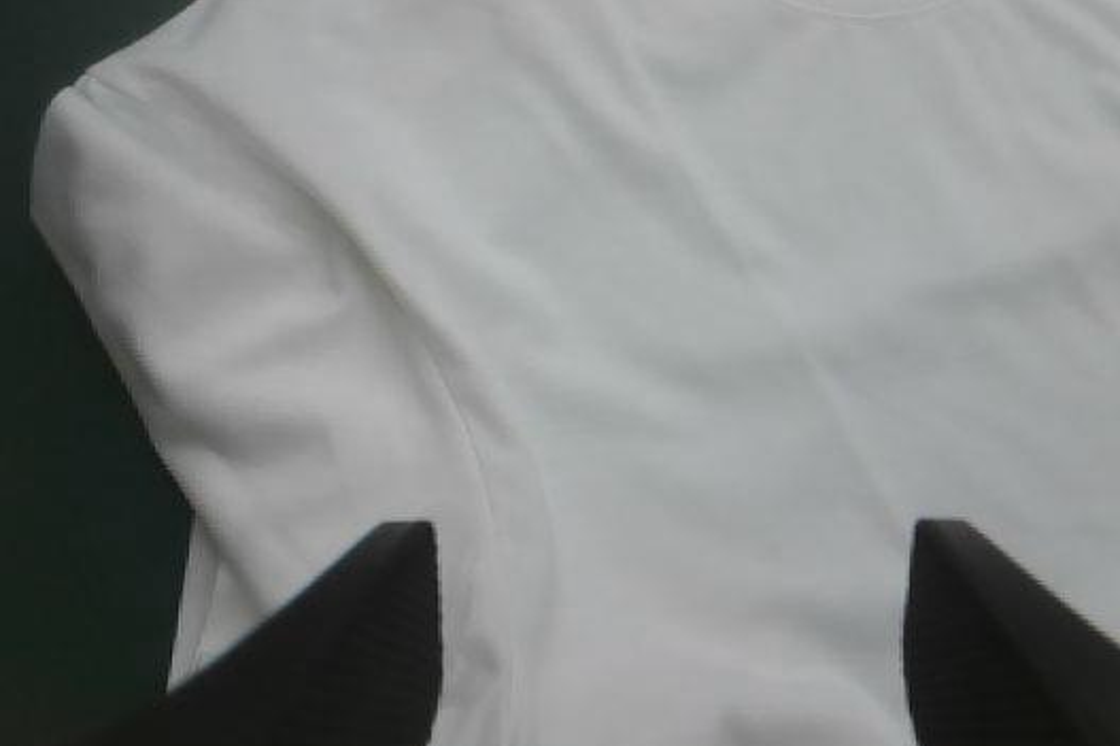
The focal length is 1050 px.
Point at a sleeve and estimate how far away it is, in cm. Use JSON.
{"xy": [281, 375], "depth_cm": 26.6}
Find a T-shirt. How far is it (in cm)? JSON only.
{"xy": [672, 230], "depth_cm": 30.9}
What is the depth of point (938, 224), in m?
0.321
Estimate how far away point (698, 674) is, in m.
0.274
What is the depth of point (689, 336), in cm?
30.2
